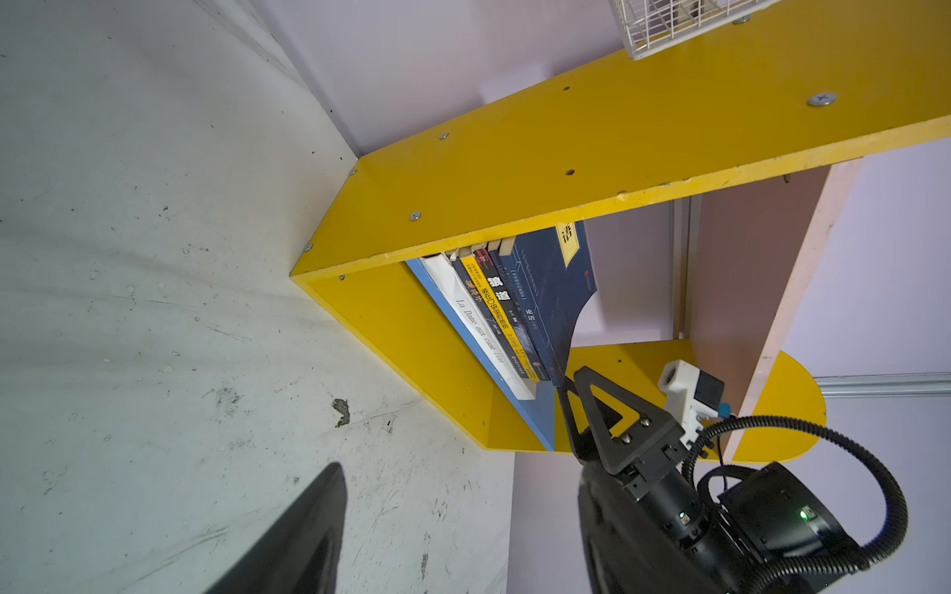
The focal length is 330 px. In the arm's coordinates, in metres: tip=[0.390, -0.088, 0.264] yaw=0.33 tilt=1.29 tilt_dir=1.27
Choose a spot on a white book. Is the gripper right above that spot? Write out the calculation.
White book: at (437, 265)
Where the gripper would land: (76, 471)
Offset right in the image ≈ 0.114 m
Offset up in the image ≈ 0.141 m
Image right, in the arm's axes = (cos(yaw), sin(yaw)) = (cos(0.33), sin(0.33)) = (0.946, 0.324)
Image up, in the arm's axes = (-sin(yaw), cos(yaw)) = (-0.324, 0.946)
Move = offset right × image right + offset up × image up = 0.114 × (0.946, 0.324) + 0.141 × (-0.324, 0.946) = (0.062, 0.170) m
New position = tip + move = (0.390, -0.088) + (0.062, 0.170) = (0.452, 0.082) m
Distance to move = √(0.062² + 0.170²) = 0.181 m
Lined up (within 0.02 m)? 0.181 ≥ 0.02, so no
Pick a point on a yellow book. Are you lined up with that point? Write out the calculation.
Yellow book: at (470, 263)
Where the gripper would land: (76, 471)
Offset right in the image ≈ 0.115 m
Offset up in the image ≈ 0.136 m
Image right, in the arm's axes = (cos(yaw), sin(yaw)) = (cos(0.33), sin(0.33)) = (0.946, 0.324)
Image up, in the arm's axes = (-sin(yaw), cos(yaw)) = (-0.324, 0.946)
Move = offset right × image right + offset up × image up = 0.115 × (0.946, 0.324) + 0.136 × (-0.324, 0.946) = (0.065, 0.166) m
New position = tip + move = (0.390, -0.088) + (0.065, 0.166) = (0.455, 0.078) m
Distance to move = √(0.065² + 0.166²) = 0.178 m
Lined up (within 0.02 m)? 0.178 ≥ 0.02, so no
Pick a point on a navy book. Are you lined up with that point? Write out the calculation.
Navy book: at (543, 258)
Where the gripper would land: (76, 471)
Offset right in the image ≈ 0.162 m
Offset up in the image ≈ 0.151 m
Image right, in the arm's axes = (cos(yaw), sin(yaw)) = (cos(0.33), sin(0.33)) = (0.946, 0.324)
Image up, in the arm's axes = (-sin(yaw), cos(yaw)) = (-0.324, 0.946)
Move = offset right × image right + offset up × image up = 0.162 × (0.946, 0.324) + 0.151 × (-0.324, 0.946) = (0.104, 0.195) m
New position = tip + move = (0.390, -0.088) + (0.104, 0.195) = (0.494, 0.107) m
Distance to move = √(0.104² + 0.195²) = 0.221 m
Lined up (within 0.02 m)? 0.221 ≥ 0.02, so no
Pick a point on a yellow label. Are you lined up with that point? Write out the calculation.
Yellow label: at (566, 240)
Where the gripper would land: (76, 471)
Offset right in the image ≈ 0.207 m
Offset up in the image ≈ 0.190 m
Image right, in the arm's axes = (cos(yaw), sin(yaw)) = (cos(0.33), sin(0.33)) = (0.946, 0.324)
Image up, in the arm's axes = (-sin(yaw), cos(yaw)) = (-0.324, 0.946)
Move = offset right × image right + offset up × image up = 0.207 × (0.946, 0.324) + 0.190 × (-0.324, 0.946) = (0.134, 0.247) m
New position = tip + move = (0.390, -0.088) + (0.134, 0.247) = (0.524, 0.159) m
Distance to move = √(0.134² + 0.247²) = 0.281 m
Lined up (within 0.02 m)? 0.281 ≥ 0.02, so no
